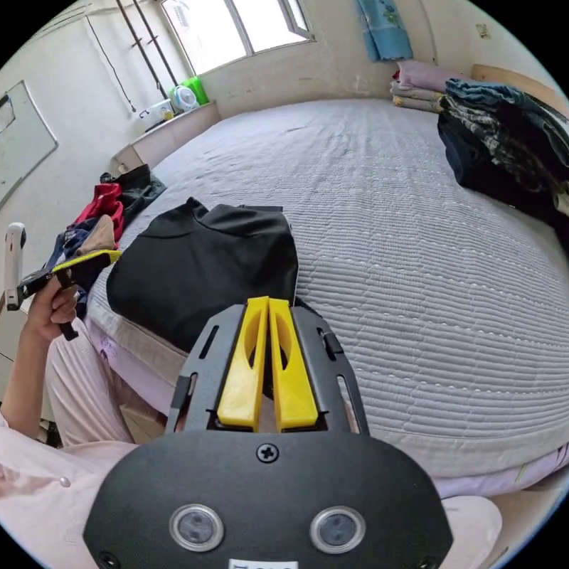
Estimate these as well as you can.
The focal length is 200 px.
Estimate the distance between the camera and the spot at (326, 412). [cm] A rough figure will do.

6 cm

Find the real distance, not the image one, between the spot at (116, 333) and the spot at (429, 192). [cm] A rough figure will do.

70 cm

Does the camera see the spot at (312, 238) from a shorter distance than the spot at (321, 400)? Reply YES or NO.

NO

